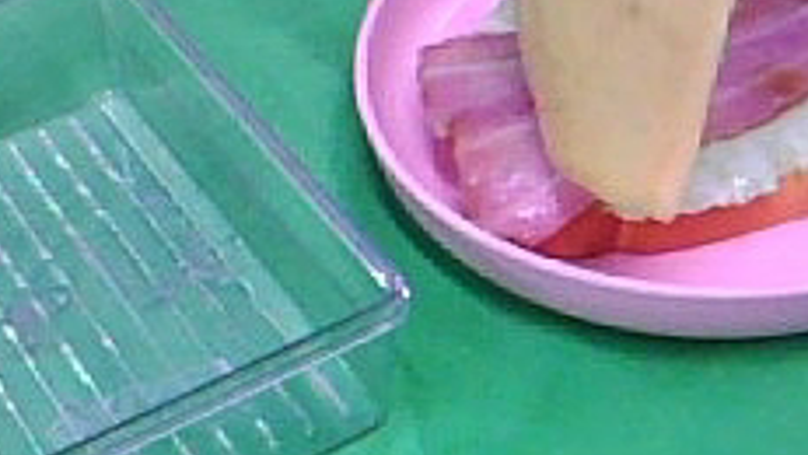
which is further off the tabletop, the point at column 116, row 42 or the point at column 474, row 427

The point at column 116, row 42.

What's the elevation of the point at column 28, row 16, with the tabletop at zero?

0.036m.

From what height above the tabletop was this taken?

0.355m.

